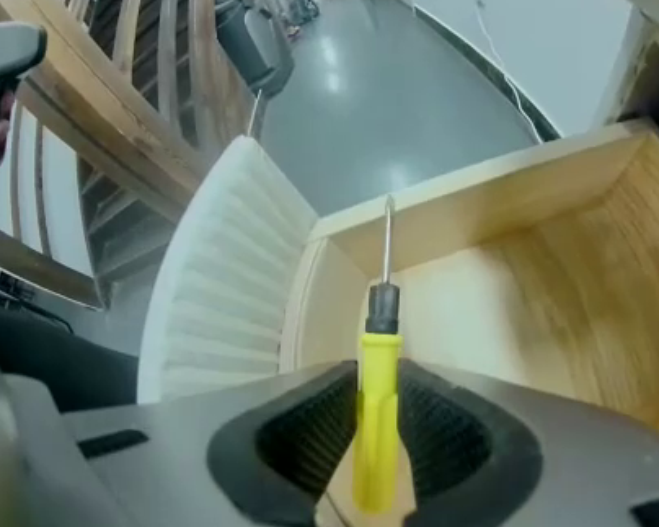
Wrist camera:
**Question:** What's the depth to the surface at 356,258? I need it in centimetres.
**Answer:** Looks like 18.8 centimetres.

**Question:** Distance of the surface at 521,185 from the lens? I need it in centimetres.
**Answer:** 12.7 centimetres, roughly.

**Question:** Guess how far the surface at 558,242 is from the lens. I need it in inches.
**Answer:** Approximately 6.5 inches.

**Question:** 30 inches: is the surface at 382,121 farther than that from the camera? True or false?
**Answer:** True.

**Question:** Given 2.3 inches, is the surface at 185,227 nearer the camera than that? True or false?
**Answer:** False.

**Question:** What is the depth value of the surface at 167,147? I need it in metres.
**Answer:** Its depth is about 0.575 metres.

